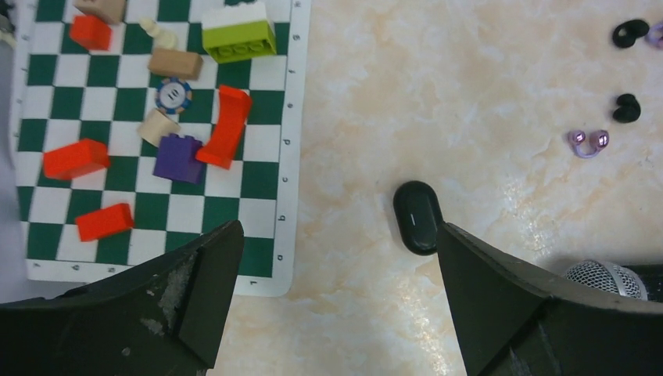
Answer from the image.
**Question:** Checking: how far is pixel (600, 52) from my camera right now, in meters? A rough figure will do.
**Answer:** Somewhere near 0.32 meters.

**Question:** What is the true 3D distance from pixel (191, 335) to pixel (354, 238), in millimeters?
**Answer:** I get 228 millimeters.

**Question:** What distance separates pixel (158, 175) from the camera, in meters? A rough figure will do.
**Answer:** Roughly 0.31 meters from the viewpoint.

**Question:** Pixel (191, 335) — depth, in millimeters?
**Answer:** It's 99 millimeters away.

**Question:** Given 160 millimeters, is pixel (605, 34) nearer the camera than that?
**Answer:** no

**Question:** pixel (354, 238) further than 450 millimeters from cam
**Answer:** no

